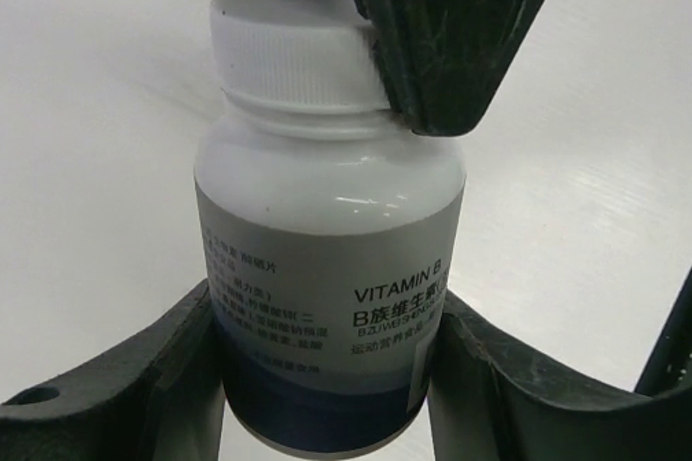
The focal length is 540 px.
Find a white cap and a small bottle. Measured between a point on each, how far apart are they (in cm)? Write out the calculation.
White cap: pixel (293, 43), depth ~ 7.5 cm
Small bottle: pixel (330, 205), depth ~ 8.3 cm
Difference across the image ~ 2.3 cm
Depth difference = 8.3 - 7.5 = 0.8 cm
Distance = sqrt(difference across the image**2 + depth difference**2) = sqrt(2.3**2 + 0.8**2) = 2.4 cm
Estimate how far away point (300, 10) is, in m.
0.081
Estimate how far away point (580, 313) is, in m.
0.301
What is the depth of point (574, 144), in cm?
31.1
